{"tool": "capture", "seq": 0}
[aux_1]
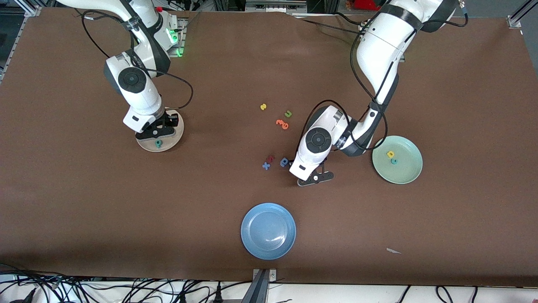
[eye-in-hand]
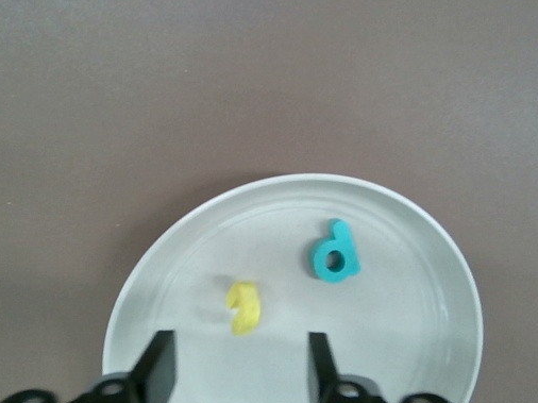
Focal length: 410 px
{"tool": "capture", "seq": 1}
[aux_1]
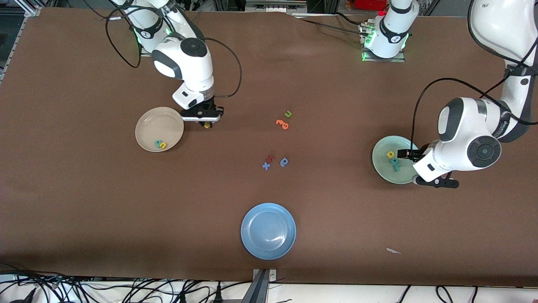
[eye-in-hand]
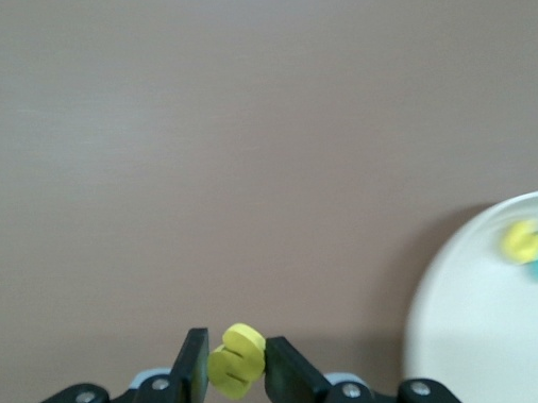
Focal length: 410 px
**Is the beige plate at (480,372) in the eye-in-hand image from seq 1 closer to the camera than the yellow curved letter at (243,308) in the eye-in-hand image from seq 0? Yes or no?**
no

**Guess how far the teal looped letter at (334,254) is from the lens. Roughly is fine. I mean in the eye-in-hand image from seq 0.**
22 centimetres

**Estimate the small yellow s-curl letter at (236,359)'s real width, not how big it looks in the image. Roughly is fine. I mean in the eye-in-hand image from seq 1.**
2 centimetres

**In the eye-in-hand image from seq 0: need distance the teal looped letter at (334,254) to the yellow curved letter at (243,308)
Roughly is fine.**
6 centimetres

